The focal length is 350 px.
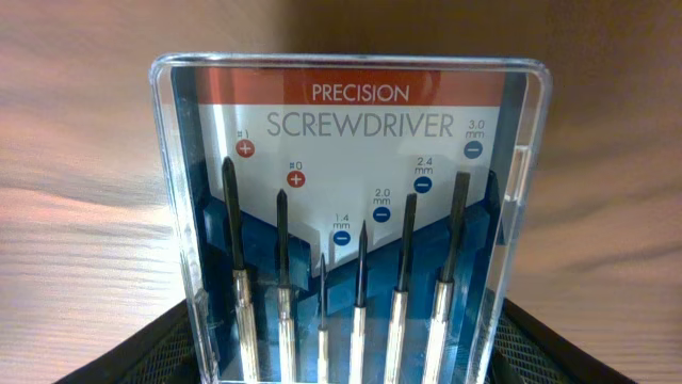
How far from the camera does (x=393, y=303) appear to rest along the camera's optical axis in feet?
0.293

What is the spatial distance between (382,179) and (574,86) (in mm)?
82

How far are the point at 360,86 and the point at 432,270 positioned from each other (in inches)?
1.88

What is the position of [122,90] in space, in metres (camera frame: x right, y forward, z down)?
(-0.075, 0.120, -0.035)

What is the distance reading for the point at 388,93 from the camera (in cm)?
7.4

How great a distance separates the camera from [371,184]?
0.080 m

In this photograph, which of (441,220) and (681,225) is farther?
(681,225)

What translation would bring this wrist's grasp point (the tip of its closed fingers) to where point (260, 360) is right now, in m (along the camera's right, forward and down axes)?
(-0.021, 0.001, 0.012)

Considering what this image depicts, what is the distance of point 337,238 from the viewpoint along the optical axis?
0.084 meters

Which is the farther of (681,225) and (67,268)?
(67,268)

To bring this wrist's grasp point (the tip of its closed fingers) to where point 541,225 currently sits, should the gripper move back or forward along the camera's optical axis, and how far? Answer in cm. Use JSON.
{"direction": "forward", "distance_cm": 3.7}

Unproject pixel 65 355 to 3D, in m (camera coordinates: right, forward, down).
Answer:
(-0.134, 0.169, 0.081)

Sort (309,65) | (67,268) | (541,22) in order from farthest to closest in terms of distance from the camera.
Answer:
(67,268)
(541,22)
(309,65)

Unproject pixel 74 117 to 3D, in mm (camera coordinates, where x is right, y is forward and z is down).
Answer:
(-96, 124, -26)

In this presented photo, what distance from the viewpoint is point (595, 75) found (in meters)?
0.111

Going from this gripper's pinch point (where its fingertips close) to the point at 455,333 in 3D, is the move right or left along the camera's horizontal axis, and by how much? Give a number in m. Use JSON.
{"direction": "right", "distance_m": 0.032}

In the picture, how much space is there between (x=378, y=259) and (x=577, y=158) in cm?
8.7

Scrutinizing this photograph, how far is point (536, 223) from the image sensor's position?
0.430 ft

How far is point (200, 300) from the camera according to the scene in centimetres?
8.6

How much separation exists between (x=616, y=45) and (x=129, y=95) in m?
0.162

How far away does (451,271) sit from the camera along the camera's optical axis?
0.283 ft

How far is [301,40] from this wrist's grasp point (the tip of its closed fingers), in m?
0.086

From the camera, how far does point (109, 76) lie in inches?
4.64

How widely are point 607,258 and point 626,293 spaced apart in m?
0.021

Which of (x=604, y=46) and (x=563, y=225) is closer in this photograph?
(x=604, y=46)

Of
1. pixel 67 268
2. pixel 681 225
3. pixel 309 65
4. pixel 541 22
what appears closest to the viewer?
pixel 309 65

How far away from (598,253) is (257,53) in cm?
14.8
